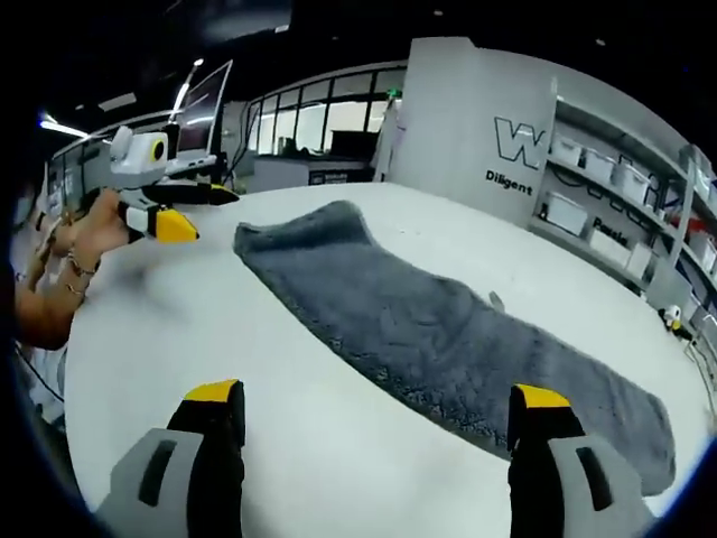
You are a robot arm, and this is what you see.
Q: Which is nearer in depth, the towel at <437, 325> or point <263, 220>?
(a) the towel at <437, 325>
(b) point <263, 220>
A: a
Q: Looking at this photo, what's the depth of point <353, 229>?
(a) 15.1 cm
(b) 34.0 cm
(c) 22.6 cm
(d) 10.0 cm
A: b
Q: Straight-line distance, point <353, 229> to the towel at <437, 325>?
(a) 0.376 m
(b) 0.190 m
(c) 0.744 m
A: b
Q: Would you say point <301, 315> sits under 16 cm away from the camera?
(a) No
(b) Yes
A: a
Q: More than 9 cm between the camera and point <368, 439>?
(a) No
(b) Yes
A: b
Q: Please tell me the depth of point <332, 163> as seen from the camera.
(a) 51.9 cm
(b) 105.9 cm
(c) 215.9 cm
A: c
